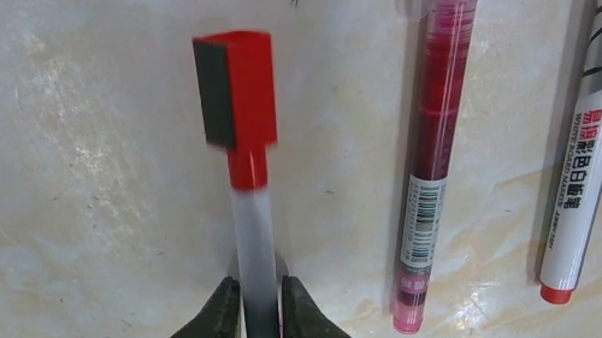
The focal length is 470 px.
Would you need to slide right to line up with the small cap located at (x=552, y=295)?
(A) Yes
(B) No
A
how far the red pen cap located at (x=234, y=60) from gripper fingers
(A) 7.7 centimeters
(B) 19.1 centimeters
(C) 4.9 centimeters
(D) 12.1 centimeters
A
